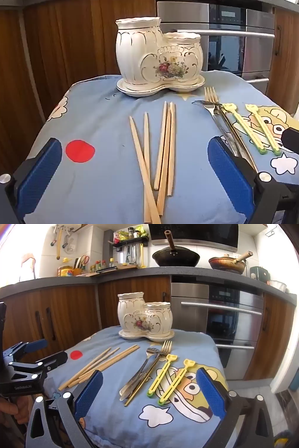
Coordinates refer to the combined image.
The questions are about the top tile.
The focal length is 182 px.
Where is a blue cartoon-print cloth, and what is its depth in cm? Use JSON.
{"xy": [105, 206], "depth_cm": 14.4}
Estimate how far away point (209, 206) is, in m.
0.132
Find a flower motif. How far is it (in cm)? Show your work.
Location: (172, 69)
Edge pixels: (170, 57), (171, 78)
Size in the image = sqrt((171 - 170)^2 + (78 - 57)^2) = 21 px
Real size: about 4.0 cm
Depth = focal length * real size / size in the image = 182 * 4.0 / 21 = 34.7 cm
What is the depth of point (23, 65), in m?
0.541
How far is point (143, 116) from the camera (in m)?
0.291
